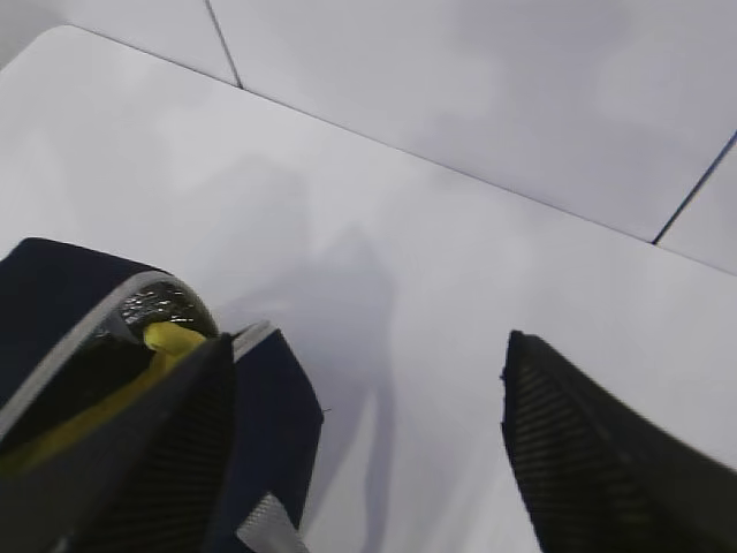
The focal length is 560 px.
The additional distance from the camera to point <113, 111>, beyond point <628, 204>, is 15 centimetres.
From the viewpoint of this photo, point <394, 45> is 42 centimetres away.
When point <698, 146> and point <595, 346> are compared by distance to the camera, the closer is point <698, 146>.
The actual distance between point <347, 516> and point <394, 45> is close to 33 centimetres.
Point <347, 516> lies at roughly 37 centimetres from the camera.
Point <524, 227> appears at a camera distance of 46 centimetres.
